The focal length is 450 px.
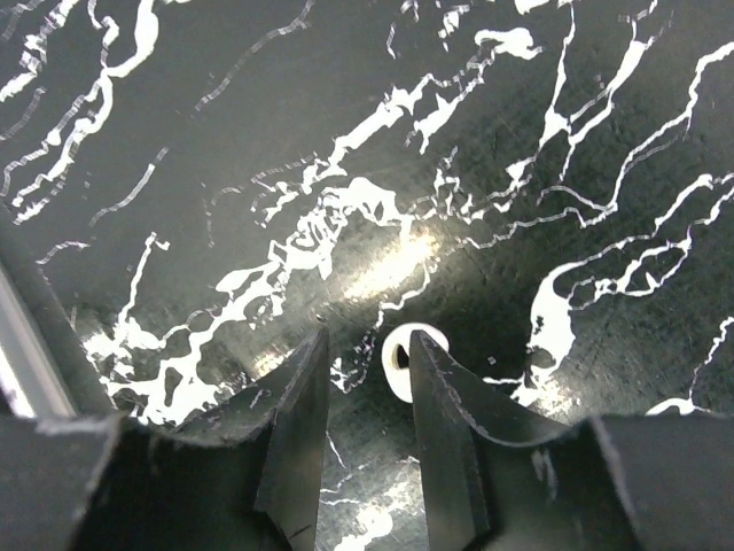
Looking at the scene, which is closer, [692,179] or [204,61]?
[692,179]

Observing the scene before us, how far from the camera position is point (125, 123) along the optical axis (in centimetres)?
21.1

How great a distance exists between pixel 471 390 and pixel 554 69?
0.13 m

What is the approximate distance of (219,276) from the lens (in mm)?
193

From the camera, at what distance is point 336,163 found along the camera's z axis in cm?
18.1

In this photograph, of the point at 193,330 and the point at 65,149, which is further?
the point at 65,149

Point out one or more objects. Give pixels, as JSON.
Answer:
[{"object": "small white earbud", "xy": [401, 358]}]

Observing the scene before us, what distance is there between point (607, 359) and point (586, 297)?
0.072 ft

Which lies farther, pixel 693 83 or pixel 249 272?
pixel 249 272

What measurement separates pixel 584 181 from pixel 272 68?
0.13m

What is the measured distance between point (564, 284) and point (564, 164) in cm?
4.2

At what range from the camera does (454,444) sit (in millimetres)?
66

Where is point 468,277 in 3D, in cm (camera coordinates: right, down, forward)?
(3.6, -0.1, 16.5)

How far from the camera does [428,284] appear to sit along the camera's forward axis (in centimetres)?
16.9

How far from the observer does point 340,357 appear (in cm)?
17.7

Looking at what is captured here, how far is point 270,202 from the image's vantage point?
0.19 metres

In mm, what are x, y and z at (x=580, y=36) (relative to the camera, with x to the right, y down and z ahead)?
(75, -87, 159)

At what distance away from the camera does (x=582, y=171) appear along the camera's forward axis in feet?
0.51
